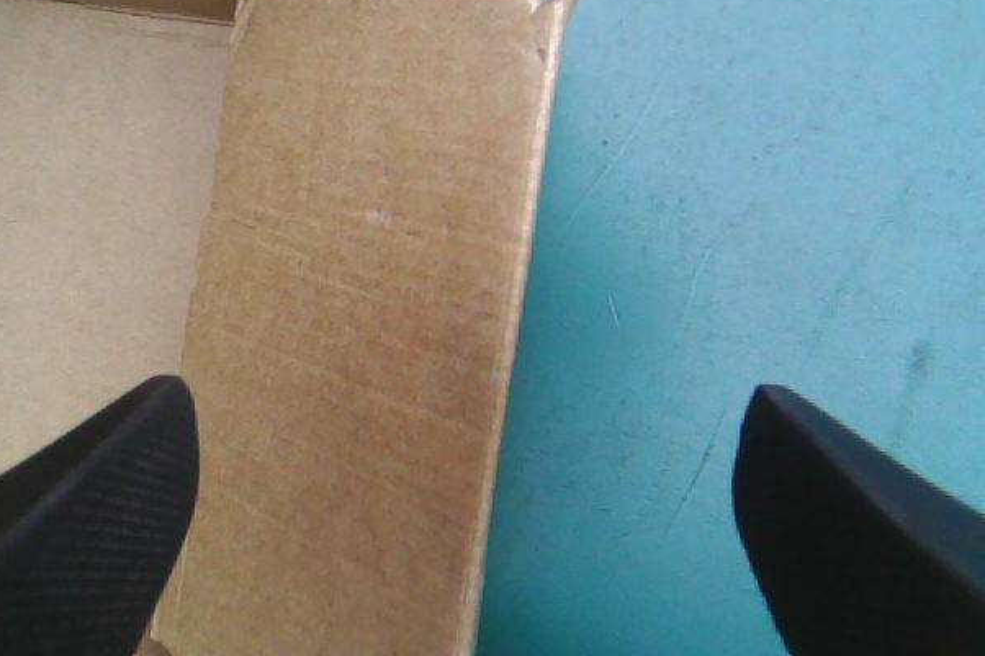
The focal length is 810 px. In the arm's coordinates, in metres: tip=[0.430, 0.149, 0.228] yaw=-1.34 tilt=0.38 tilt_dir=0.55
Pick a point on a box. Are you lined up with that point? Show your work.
Box: pixel (244, 100)
Spot straight below the gripper: (485, 398)
Error right in the picture ≈ -0.062 m
Error up in the picture ≈ 0.062 m
Picture right, in the arm's axes = (cos(yaw), sin(yaw)) = (cos(-1.34), sin(-1.34)) = (0.229, -0.973)
Picture up, in the arm's axes = (-sin(yaw), cos(yaw)) = (0.973, 0.229)
Move = error right · picture right + error up · picture up = -0.062 · (0.229, -0.973) + 0.062 · (0.973, 0.229) = (0.046, 0.075) m
Target = tip + move = (0.430, 0.149) + (0.046, 0.075) = (0.476, 0.224) m
Length of the move = √(0.046² + 0.075²) = 0.088 m
Lined up (within 0.02 m)? 0.088 ≥ 0.02, so no
